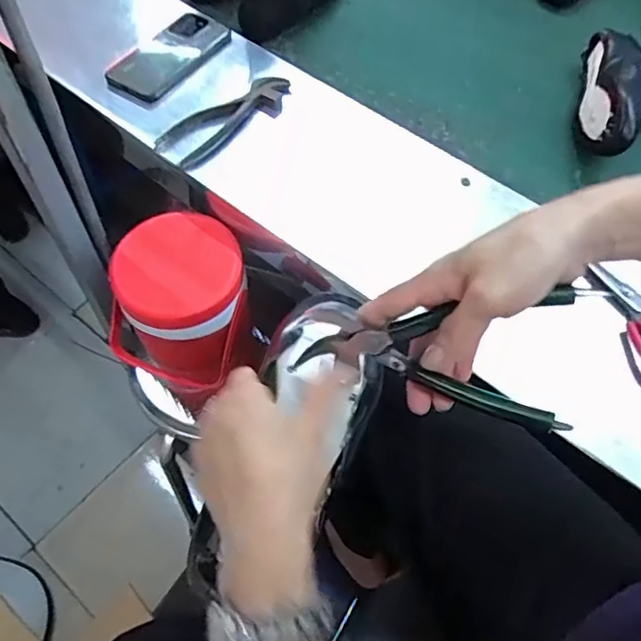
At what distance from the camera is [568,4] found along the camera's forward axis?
2.941ft

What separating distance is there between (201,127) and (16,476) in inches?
37.48

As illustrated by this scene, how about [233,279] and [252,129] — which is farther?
[252,129]

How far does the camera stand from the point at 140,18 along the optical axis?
0.803 metres

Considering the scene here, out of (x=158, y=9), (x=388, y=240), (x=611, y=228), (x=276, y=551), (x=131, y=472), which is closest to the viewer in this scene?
(x=276, y=551)

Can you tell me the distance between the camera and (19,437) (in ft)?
4.164

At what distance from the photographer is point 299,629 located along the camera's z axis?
0.728 ft

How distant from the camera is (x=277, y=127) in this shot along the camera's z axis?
69.2cm

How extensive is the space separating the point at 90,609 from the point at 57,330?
26.04 inches

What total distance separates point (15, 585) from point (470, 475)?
0.995 meters

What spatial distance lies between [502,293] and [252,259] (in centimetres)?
38.7

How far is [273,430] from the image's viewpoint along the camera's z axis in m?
0.287

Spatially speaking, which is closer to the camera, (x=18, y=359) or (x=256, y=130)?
(x=256, y=130)

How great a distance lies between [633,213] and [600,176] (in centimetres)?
45.5

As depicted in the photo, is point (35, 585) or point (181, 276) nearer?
point (181, 276)

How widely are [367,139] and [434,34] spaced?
40.8 centimetres

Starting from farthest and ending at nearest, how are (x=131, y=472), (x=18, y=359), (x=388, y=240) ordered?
(x=18, y=359)
(x=131, y=472)
(x=388, y=240)

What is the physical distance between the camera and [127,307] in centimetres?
58.7

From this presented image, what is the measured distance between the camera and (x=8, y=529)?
1.149 metres

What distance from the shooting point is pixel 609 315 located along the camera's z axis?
0.548 meters

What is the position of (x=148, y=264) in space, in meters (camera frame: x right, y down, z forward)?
(-0.189, -0.061, 0.606)

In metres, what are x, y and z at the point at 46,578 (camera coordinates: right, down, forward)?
(-0.534, 0.504, 1.079)

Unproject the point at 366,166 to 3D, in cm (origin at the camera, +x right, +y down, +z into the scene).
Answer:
(5.7, -19.0, 68.3)
